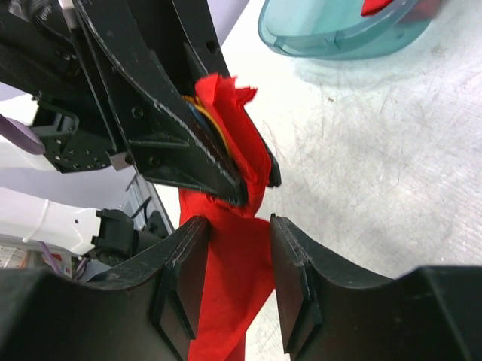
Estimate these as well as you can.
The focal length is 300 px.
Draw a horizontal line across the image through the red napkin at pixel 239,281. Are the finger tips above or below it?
Above.

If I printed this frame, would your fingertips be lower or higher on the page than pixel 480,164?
Lower.

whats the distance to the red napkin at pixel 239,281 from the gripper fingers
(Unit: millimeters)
34 millimeters.

